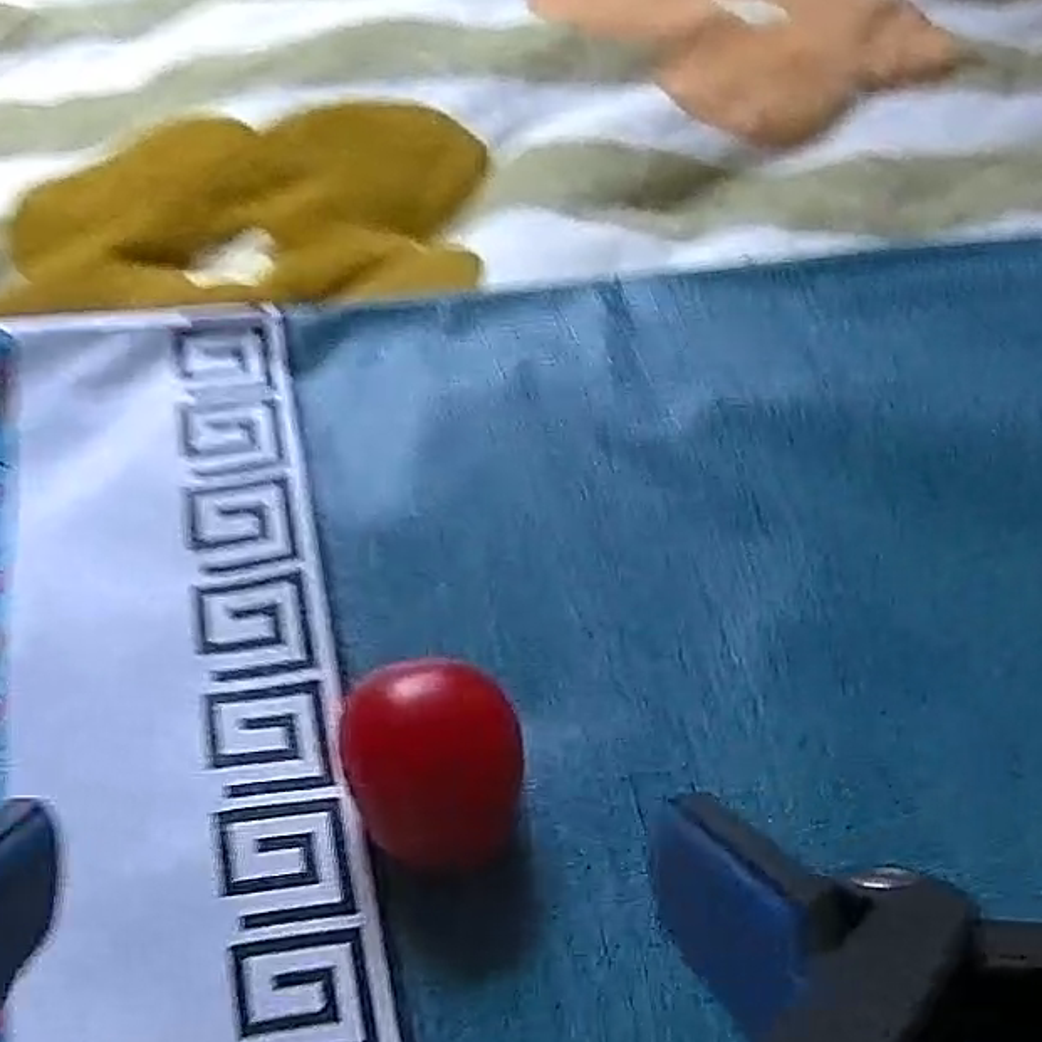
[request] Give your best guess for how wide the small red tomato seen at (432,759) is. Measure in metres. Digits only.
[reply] 0.030
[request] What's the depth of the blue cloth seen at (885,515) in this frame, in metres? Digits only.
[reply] 0.251
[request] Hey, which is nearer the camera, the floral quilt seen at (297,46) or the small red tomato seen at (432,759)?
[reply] small red tomato
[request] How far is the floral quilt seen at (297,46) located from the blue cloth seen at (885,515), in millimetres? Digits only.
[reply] 584
